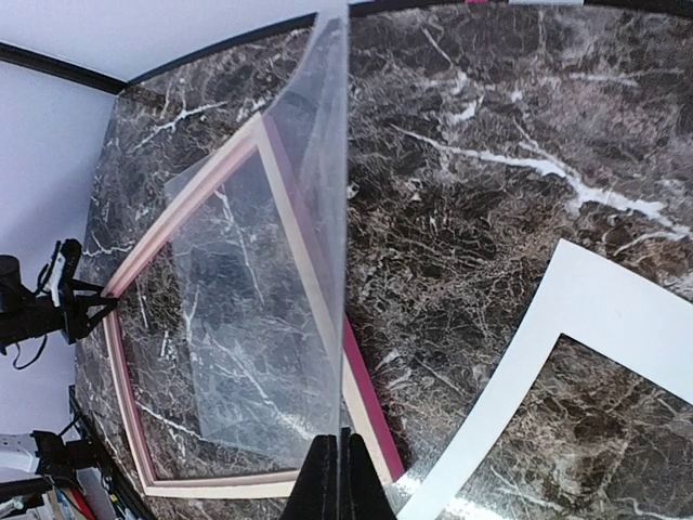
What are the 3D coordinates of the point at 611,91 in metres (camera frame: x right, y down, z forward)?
(0.175, -0.107, 0.174)

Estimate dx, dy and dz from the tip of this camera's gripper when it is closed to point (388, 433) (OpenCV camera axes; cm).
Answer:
(3.6, 6.9, 14.5)

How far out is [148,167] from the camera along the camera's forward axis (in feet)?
1.622

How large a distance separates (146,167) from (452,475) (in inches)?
21.33

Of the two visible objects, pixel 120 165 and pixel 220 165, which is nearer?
pixel 220 165

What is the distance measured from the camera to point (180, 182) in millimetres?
431

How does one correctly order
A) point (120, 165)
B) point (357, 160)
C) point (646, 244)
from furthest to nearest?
point (120, 165)
point (357, 160)
point (646, 244)

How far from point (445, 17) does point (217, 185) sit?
0.917 feet

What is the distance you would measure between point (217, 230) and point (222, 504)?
0.314 meters

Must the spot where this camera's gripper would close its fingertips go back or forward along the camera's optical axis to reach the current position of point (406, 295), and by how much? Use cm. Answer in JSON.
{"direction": "forward", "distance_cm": 15.7}

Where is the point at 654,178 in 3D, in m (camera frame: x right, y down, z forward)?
(0.188, -0.049, 0.159)

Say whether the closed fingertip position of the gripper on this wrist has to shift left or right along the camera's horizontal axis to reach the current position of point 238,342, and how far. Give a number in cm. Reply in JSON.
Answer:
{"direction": "left", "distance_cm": 9.4}

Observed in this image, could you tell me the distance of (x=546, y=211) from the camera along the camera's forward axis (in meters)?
0.200

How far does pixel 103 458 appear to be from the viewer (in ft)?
1.837

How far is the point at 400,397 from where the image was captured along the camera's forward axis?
0.247 metres

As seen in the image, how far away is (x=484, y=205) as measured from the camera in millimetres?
223

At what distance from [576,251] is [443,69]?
160 millimetres

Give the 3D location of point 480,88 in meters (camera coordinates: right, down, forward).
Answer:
(0.100, -0.120, 0.227)

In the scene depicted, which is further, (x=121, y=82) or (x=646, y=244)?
(x=121, y=82)

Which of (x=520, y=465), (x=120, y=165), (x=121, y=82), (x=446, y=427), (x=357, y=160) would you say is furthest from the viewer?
(x=121, y=82)

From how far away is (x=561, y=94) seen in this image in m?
0.194

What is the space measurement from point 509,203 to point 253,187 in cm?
23.1

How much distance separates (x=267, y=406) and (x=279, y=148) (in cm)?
23.5

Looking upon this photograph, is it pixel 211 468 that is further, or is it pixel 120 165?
pixel 120 165

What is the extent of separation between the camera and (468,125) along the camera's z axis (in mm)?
232

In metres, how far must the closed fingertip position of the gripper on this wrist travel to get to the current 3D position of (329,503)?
0.027

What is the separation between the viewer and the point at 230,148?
1.191 feet
